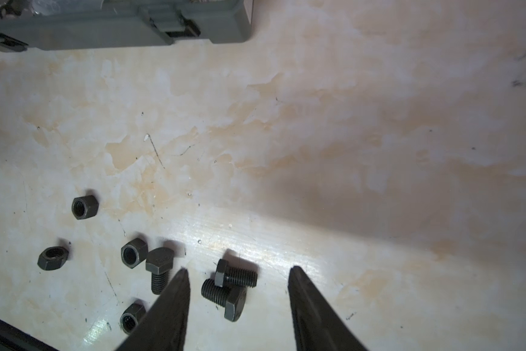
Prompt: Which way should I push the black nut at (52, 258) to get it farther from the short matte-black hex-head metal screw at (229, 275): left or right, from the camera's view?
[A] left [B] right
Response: [A] left

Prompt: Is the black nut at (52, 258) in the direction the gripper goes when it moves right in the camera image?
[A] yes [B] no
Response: [B] no

